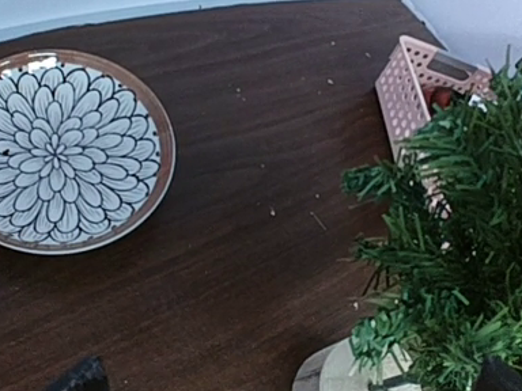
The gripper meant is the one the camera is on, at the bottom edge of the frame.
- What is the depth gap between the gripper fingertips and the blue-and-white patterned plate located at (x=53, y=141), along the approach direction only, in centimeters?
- 27.4 cm
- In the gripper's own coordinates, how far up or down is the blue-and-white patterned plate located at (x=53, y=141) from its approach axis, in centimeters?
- 5.6 cm down
